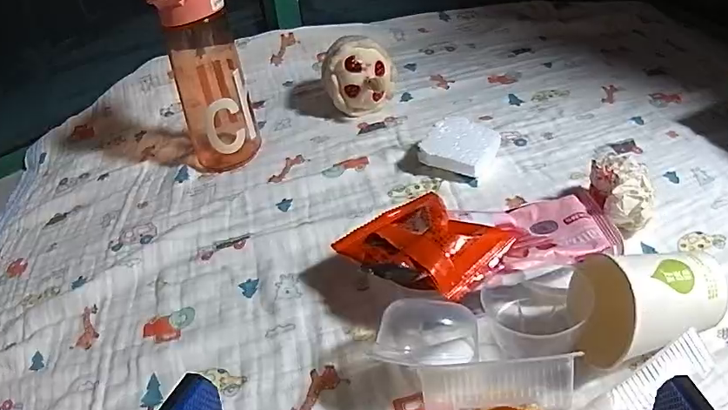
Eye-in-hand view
Someone sees this photo reflected in a mirror. Which half, left or right, should they look at to find the paper cup?
A. right
B. left
Answer: B
A shout from the camera bounces off each object. Which of the white sponge or the paper cup sends its echo back slower?
A. the paper cup
B. the white sponge
Answer: B
If a detector's box slid from the paper cup onto the white sponge by mistake, did it slide left or right?
A. left
B. right
Answer: A
